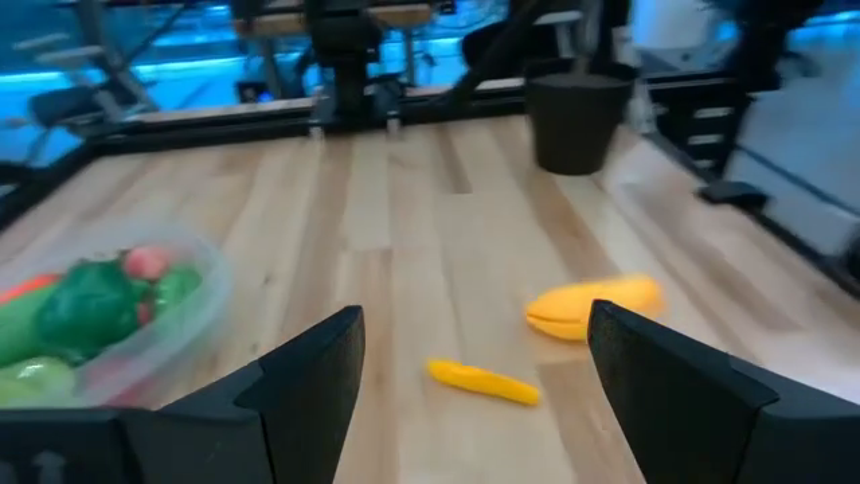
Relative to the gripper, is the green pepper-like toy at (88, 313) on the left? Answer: Yes.
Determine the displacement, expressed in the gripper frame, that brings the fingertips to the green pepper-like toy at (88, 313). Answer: 20.0 cm to the left, 5.9 cm down and 11.1 cm forward.
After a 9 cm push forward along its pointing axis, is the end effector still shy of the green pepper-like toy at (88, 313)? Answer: Yes.
